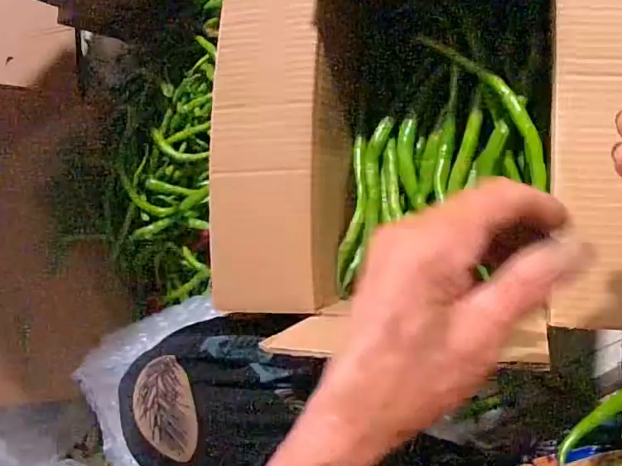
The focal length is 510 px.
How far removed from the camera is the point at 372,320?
19.0cm

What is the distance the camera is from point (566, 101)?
0.990ft

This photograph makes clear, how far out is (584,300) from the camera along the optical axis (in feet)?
0.99

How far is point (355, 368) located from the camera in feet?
0.63

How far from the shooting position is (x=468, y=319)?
0.605 feet
